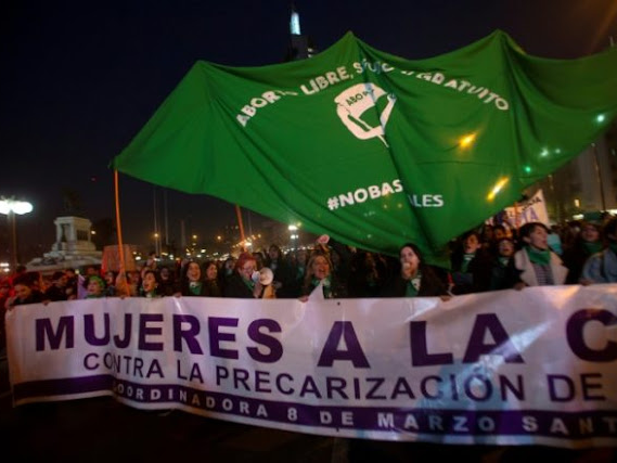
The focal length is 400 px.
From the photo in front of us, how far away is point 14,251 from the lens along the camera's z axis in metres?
19.7

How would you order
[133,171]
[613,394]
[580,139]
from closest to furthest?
[613,394] < [580,139] < [133,171]

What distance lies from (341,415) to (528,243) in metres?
2.65

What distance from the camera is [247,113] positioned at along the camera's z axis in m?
3.81

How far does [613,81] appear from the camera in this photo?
325 cm

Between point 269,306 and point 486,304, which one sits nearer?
point 486,304

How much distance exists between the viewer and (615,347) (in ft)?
8.92

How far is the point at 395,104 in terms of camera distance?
366cm

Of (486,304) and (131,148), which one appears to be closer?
(486,304)

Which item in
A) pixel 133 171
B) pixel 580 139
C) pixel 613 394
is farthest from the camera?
pixel 133 171

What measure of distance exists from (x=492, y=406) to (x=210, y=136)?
3.31m

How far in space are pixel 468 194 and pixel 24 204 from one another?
77.1 feet

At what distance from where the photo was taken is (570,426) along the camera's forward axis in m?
2.74

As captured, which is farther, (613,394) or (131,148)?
(131,148)

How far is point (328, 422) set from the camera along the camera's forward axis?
10.7ft

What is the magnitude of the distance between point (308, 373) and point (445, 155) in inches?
86.6

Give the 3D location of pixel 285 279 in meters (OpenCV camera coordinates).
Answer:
(-0.50, 1.06, 9.04)

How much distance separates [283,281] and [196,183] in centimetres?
539

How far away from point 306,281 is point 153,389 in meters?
2.28

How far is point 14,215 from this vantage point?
20815mm

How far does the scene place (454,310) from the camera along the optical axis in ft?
10.1

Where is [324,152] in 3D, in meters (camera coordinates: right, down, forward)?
(0.15, -0.72, 3.64)

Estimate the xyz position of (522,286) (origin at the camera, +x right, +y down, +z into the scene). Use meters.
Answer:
(1.61, 0.41, 2.98)
